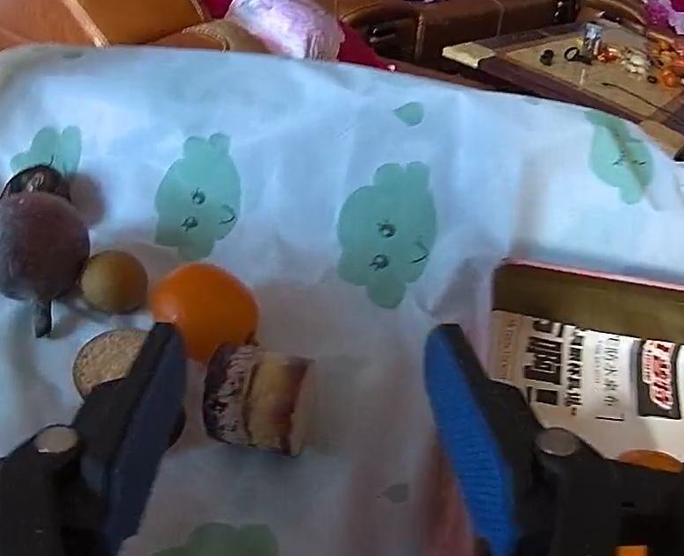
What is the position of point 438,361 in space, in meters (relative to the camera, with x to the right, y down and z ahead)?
(0.020, 0.018, 0.111)

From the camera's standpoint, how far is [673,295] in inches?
7.25

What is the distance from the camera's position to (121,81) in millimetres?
265

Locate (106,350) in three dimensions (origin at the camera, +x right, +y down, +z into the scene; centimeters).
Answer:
(-7.6, 2.6, 16.5)

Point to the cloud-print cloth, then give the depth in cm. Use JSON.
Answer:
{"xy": [385, 136], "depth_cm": 24.6}

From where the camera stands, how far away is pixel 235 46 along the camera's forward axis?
1.005 m

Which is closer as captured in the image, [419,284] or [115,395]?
[115,395]

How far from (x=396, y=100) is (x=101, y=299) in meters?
0.162

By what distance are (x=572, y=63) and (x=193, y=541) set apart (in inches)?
70.35

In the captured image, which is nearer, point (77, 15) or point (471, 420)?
point (471, 420)

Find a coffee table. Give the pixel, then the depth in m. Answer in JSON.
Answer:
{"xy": [604, 75], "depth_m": 1.507}

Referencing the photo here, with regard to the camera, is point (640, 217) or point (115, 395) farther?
point (640, 217)

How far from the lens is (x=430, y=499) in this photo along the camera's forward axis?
165mm

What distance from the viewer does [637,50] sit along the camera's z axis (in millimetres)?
1741

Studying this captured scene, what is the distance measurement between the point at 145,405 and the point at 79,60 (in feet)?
0.913

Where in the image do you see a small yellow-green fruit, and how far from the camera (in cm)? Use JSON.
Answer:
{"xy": [114, 283], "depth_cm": 20.4}

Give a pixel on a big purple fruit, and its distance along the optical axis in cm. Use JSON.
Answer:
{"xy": [31, 246], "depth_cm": 18.6}

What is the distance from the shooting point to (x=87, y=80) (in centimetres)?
26.8

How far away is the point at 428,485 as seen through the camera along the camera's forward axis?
0.169m

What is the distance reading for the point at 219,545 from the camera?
0.484ft

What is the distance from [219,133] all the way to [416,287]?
0.121 m

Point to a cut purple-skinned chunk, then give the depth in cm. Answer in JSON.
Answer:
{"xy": [259, 400], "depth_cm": 15.8}
